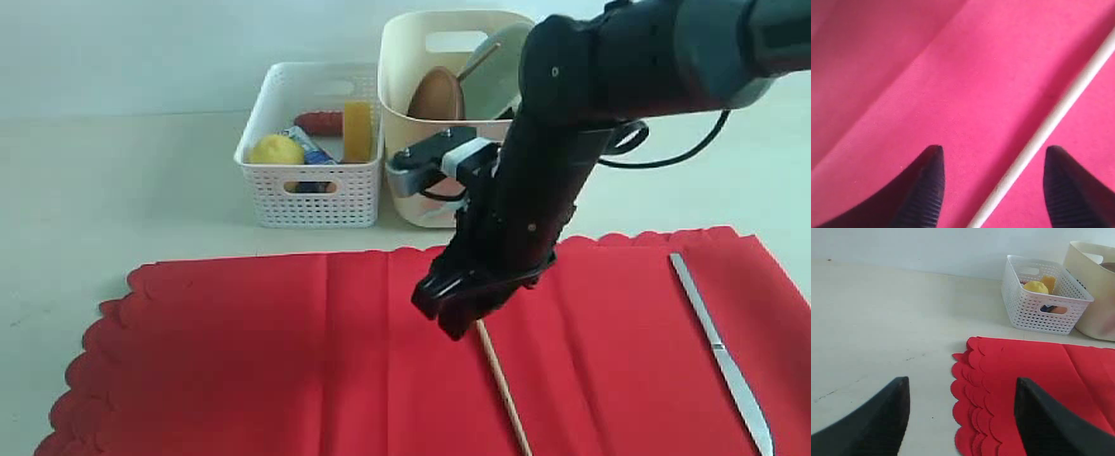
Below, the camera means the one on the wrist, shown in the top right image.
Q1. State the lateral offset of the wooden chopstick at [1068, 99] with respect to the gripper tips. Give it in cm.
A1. The side-to-side move that centers the gripper on the wooden chopstick at [1068, 99] is 4.1 centimetres to the right.

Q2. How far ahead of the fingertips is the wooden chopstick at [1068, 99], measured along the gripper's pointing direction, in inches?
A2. Depth-wise, along the approach, the wooden chopstick at [1068, 99] lies in front of the fingers by 1.7 inches.

